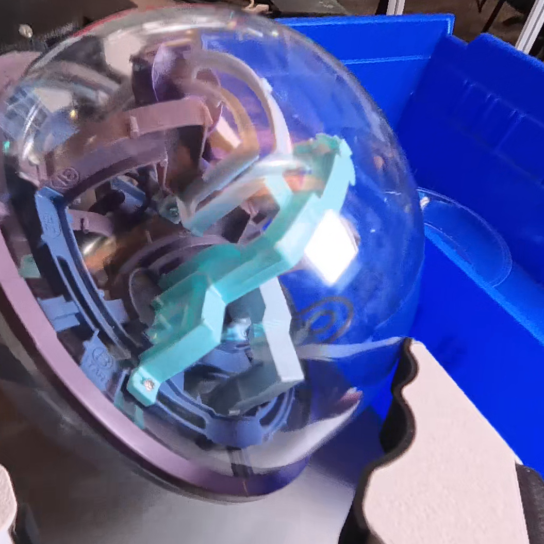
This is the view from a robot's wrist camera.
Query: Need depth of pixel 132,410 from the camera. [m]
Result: 0.086 metres
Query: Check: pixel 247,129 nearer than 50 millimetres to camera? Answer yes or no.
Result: no
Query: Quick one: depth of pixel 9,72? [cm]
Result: 11.6 centimetres
